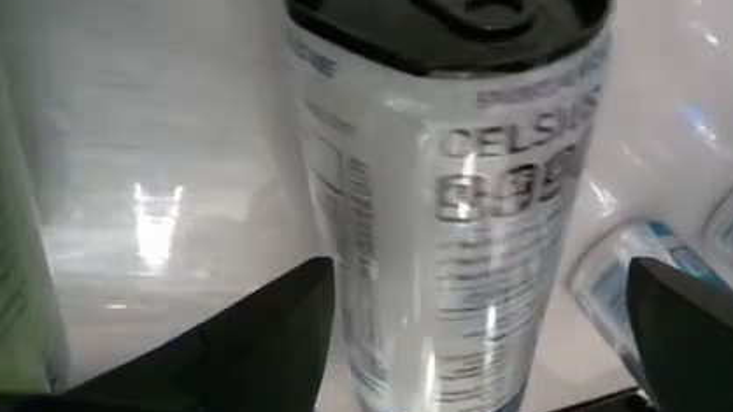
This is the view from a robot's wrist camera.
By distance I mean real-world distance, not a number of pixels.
Q1. What's the length of the vector from pixel (518, 120) to pixel (295, 349)?
A1. 1.9 inches

Q2. is pixel (668, 67) closer than 10 inches to the camera
A2. Yes

Q3. Tell me the distance between the camera and pixel (518, 120).
A3. 3.3 inches

Q4. Give me the direct distance from pixel (565, 326) to pixel (99, 37).
A4. 9.6 inches

Q5. pixel (99, 37) vs pixel (556, 346), which is further away
A5. Pixel (556, 346)

Q6. So how far away from us is pixel (295, 349) in this picture?
A6. 3.4 inches

Q7. what is distance of pixel (565, 326) to the camera
A7. 11.0 inches

